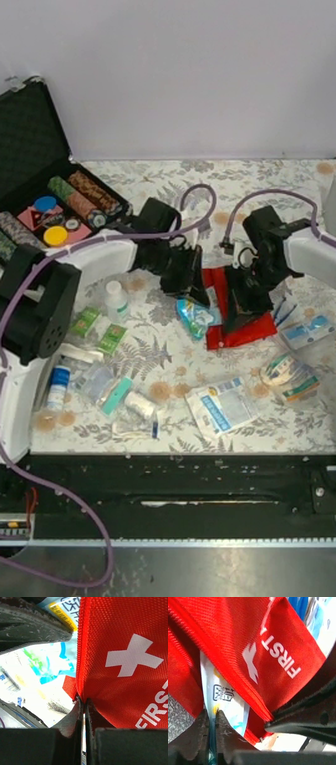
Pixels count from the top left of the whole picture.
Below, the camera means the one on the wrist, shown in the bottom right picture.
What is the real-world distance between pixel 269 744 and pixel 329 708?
16.1 centimetres

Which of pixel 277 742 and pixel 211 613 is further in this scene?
pixel 277 742

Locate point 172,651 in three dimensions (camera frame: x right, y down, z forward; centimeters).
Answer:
(-4.7, -1.8, 11.4)

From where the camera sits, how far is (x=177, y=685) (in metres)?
0.128

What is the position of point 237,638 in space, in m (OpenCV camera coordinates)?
(-0.010, -0.027, 0.133)

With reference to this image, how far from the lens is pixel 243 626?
0.450 feet

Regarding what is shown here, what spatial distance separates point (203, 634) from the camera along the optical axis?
10.3 centimetres

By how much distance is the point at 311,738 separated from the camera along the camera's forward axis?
0.184 metres

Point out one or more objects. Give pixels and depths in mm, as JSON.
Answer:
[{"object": "flat white-and-blue packet", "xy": [223, 698], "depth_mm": 130}]

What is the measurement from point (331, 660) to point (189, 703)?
0.096 m

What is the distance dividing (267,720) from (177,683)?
0.269ft

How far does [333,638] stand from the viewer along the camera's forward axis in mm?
321

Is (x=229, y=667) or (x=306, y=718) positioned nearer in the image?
(x=229, y=667)

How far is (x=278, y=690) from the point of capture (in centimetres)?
19.6

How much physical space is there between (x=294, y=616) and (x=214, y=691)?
0.115 meters

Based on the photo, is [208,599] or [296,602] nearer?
[208,599]

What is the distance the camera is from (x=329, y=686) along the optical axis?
0.427ft

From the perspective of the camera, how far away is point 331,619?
29.3 cm
